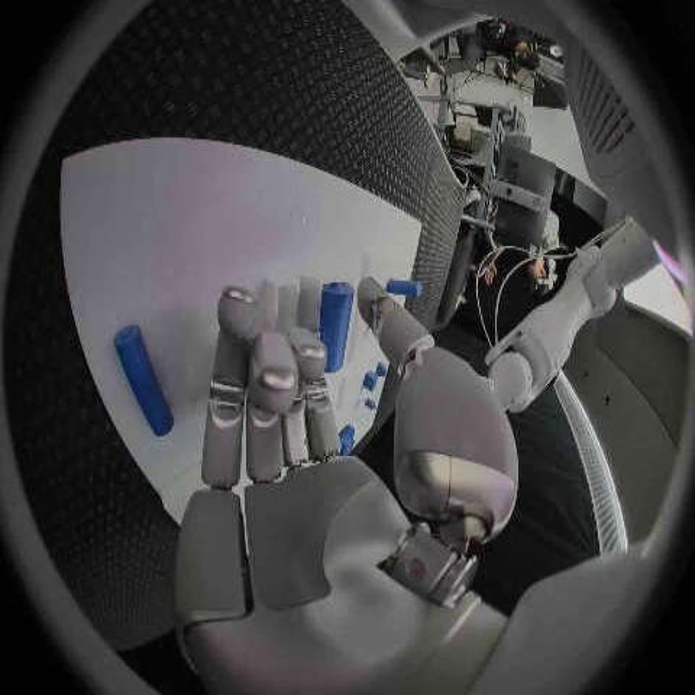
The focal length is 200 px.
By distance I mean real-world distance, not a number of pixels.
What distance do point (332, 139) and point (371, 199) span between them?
0.218ft

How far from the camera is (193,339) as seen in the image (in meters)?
0.095

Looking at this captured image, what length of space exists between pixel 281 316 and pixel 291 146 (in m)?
0.097

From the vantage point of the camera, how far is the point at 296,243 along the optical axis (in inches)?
5.09

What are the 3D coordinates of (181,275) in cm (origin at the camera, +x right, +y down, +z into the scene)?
(-8.6, -2.9, 7.9)

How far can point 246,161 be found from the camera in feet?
0.270

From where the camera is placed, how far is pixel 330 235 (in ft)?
0.497

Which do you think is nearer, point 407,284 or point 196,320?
point 196,320

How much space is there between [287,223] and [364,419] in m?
0.343

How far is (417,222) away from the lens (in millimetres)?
274

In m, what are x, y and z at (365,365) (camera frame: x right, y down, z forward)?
(0.032, 0.025, 0.289)

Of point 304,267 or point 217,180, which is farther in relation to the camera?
point 304,267

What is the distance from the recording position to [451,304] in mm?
1291

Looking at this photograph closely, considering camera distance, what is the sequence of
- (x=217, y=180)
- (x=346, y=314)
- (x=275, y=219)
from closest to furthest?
(x=217, y=180)
(x=275, y=219)
(x=346, y=314)

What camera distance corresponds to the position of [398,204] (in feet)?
0.729

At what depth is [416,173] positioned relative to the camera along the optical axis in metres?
0.227

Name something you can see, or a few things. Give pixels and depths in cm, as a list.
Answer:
- blue cylinder (336, 323): 15.1 cm

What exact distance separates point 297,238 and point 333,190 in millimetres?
46
